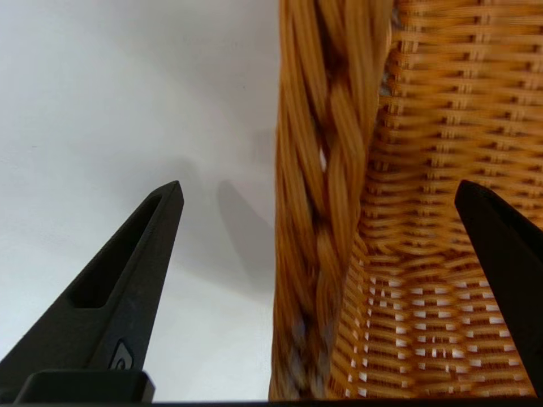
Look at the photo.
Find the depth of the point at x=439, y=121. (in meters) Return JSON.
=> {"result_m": 0.132}
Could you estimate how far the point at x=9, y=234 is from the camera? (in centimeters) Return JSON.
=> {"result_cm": 17.0}
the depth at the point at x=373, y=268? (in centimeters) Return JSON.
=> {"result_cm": 15.8}
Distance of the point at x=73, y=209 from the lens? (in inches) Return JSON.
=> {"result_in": 6.5}
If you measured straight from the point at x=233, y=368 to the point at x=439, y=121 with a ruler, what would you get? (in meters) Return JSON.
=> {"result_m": 0.185}
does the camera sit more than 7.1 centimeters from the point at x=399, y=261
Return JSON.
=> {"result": true}
